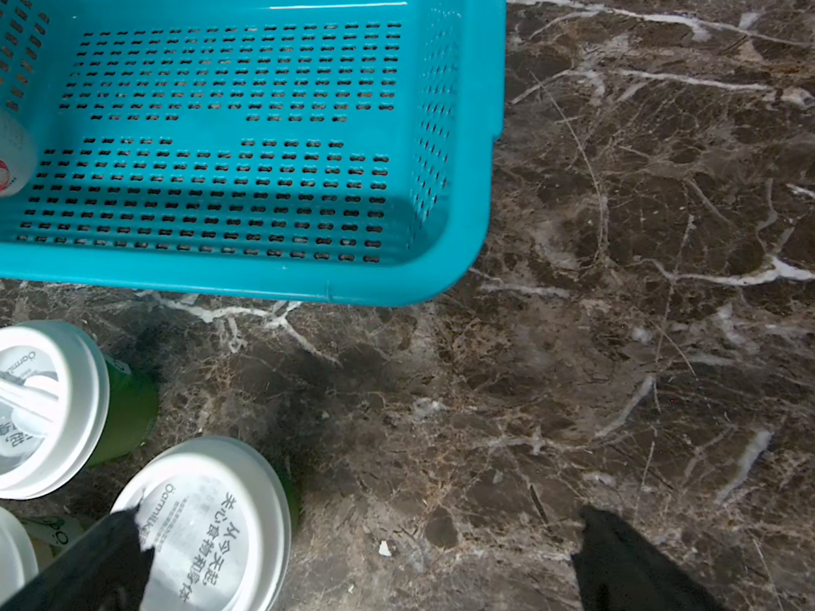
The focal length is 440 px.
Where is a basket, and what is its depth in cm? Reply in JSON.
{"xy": [237, 40], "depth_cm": 32.5}
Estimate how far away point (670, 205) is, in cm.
25.0
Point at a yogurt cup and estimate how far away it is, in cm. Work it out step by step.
Position in the image: (44, 408)
Edge pixels: (0, 329), (74, 474)
Apparent size = √((74 − 0)² + (474 − 329)²) = 163 px
True size ≈ 6.8 cm
Depth = focal length × true size ÷ apparent size = 440 × 6.8 ÷ 163 = 18.4 cm
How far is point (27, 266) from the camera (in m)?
0.173
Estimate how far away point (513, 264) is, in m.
0.253
